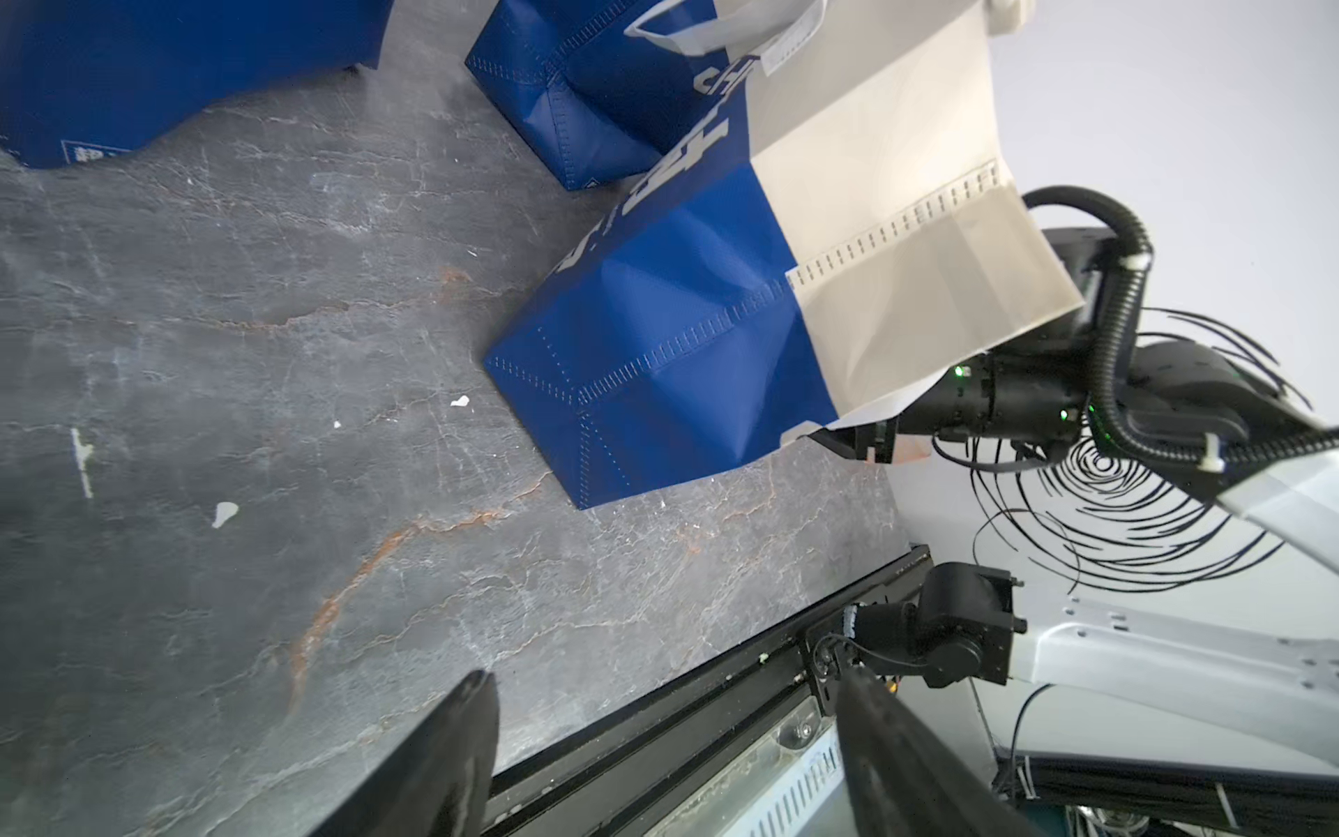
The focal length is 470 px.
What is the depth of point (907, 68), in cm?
15.9
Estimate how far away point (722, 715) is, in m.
0.347
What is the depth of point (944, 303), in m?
0.176
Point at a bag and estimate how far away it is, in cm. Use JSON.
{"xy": [825, 251], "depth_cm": 18.7}
